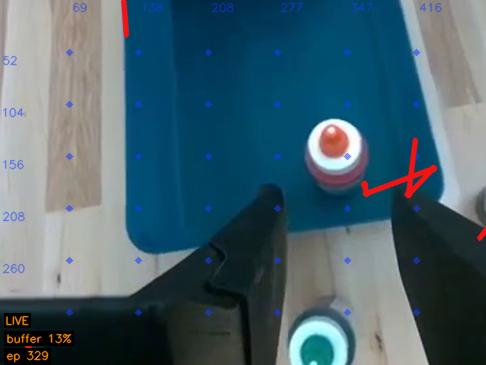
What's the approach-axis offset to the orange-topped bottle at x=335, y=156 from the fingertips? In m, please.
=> 0.105
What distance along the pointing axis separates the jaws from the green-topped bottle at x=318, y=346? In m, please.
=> 0.057
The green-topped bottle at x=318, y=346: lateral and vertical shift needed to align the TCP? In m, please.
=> left 0.001; down 0.109
